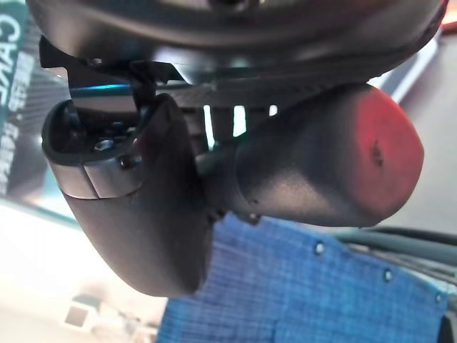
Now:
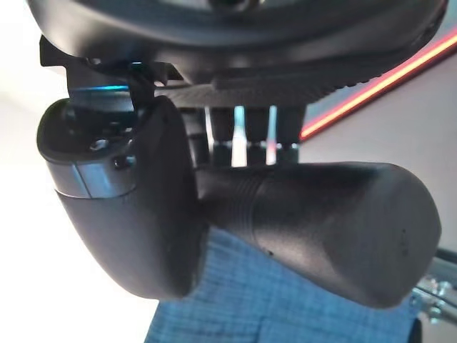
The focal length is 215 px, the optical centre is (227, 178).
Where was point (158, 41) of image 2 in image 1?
on the gripper
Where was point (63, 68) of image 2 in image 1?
on the gripper
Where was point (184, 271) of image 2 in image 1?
on the gripper
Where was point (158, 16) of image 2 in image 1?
on the gripper
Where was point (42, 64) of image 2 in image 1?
on the gripper
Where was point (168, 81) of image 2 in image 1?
on the gripper
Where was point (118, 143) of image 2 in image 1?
on the gripper
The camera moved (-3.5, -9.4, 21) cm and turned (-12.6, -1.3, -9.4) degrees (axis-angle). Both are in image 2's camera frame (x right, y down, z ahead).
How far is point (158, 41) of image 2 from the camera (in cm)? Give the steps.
In image 1: it moves with the camera, so can't triangulate
Depth by eye ≈ 4.5 cm
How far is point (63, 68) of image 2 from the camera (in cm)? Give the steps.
In image 1: it moves with the camera, so can't triangulate
Depth by eye ≈ 5.4 cm
